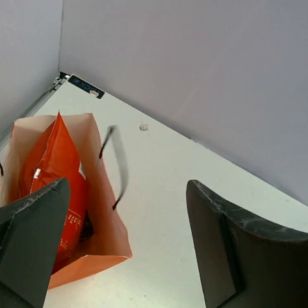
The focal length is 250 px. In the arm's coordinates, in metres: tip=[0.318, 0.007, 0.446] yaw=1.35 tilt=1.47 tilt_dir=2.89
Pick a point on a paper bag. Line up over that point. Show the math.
Paper bag: pixel (100, 195)
Where the gripper would land: (57, 276)
Offset right in the picture: about 0.028 m
Offset up in the picture: about 0.087 m
Picture right, in the arm's axes = (cos(yaw), sin(yaw)) = (cos(1.35), sin(1.35)) = (0.219, 0.976)
Picture up, in the arm's axes = (-sin(yaw), cos(yaw)) = (-0.976, 0.219)
Move = offset right * picture right + offset up * picture up = 0.028 * (0.219, 0.976) + 0.087 * (-0.976, 0.219) = (-0.079, 0.046) m
Target = tip + move = (0.318, 0.007) + (-0.079, 0.046) = (0.239, 0.053) m
Length of the move = sqrt((-0.079)^2 + 0.046^2) = 0.091 m
Lined up to begin with (within 0.02 m)? 0.091 >= 0.02, so no
